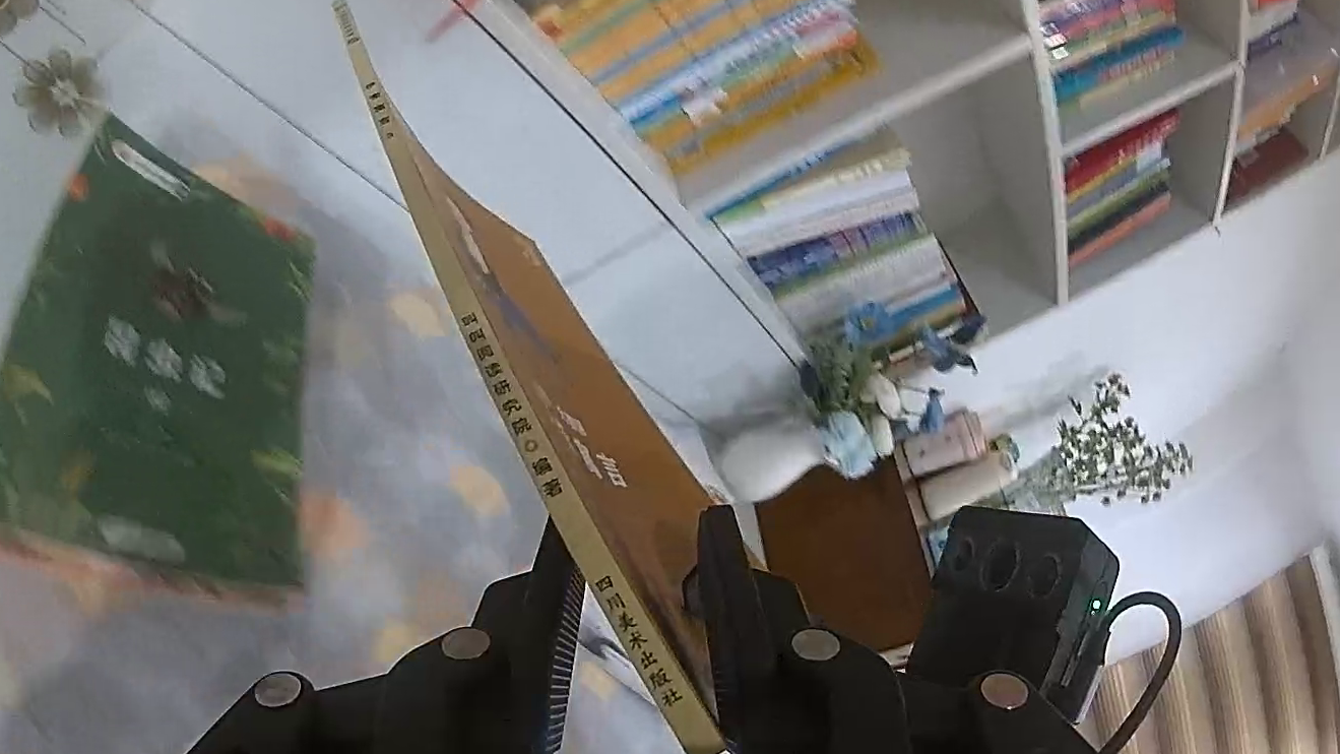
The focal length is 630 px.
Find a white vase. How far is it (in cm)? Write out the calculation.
Pixel: (760, 463)
Edge pixels: (755, 427), (787, 486)
Span in pixels = sqrt((787 - 755)^2 + (486 - 427)^2) = 67 px
Physical span: about 9.3 cm
Depth = focal length * physical span / span in pixels = 630 * 9.3 / 67 = 87.4 cm
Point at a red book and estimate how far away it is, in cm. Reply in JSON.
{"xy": [1088, 165], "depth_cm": 59.1}
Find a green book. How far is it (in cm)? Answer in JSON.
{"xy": [139, 440], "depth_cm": 20.5}
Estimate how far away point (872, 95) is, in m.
0.502
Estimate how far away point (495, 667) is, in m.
0.076
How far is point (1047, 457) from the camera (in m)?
1.004
